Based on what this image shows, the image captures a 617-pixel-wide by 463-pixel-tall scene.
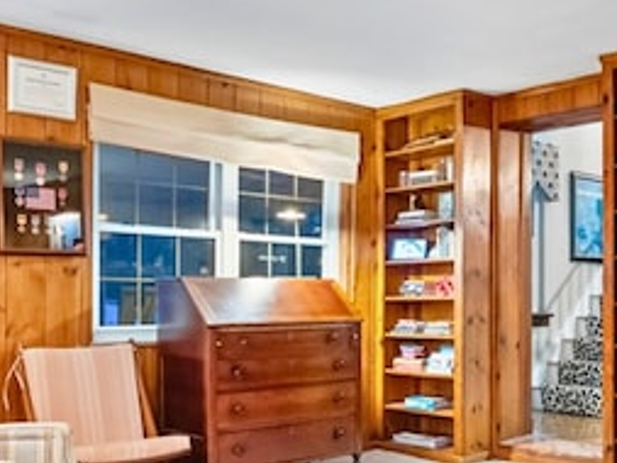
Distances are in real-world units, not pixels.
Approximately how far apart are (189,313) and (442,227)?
1.86 meters

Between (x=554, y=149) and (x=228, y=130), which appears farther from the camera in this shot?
(x=554, y=149)

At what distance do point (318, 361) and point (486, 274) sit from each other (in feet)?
4.49

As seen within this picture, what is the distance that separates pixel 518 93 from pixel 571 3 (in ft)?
5.56

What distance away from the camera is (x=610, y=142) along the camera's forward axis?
14.2 ft

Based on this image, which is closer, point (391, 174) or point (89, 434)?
point (89, 434)

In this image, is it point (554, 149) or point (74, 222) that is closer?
point (74, 222)

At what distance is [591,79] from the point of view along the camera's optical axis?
4.84 m

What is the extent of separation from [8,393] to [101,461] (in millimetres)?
719

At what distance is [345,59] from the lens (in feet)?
15.3

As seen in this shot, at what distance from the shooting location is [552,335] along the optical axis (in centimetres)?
714

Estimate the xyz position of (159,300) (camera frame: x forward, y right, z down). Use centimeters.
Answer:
(473, -78, 39)

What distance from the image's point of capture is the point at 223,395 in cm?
429

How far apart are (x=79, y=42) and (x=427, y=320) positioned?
8.98 feet

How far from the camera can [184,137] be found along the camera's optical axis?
16.1 feet

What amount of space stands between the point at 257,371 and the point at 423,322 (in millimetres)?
1610

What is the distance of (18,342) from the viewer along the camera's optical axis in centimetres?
431

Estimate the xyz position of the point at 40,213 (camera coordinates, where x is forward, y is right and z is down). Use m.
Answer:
(4.40, -1.28, -0.08)

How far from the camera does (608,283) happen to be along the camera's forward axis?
4.32 meters

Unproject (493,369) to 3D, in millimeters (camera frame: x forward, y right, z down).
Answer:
(5324, 1217, 903)

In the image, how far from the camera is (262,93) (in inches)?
210

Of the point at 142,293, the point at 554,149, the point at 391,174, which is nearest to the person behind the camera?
the point at 142,293

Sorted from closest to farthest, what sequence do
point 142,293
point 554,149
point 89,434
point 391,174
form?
point 89,434
point 142,293
point 391,174
point 554,149
